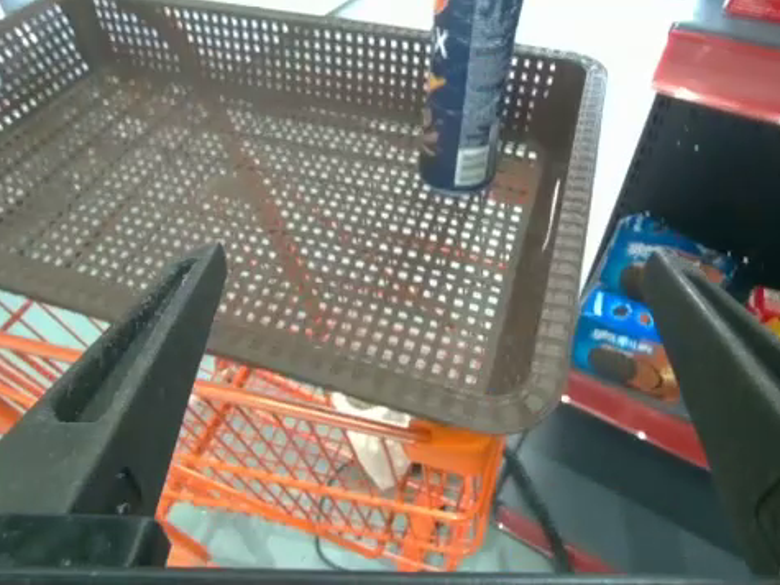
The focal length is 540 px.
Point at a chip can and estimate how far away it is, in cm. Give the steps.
Location: (465, 92)
Endpoints: (425, 83), (505, 96)
Apparent size = √((505 − 425)² + (96 − 83)²) = 81 px
True size ≈ 5.6 cm
Depth = focal length × true size / apparent size = 540 × 5.6 / 81 = 37.3 cm
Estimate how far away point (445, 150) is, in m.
0.40
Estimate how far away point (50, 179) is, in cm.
44.0
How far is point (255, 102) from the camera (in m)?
0.53
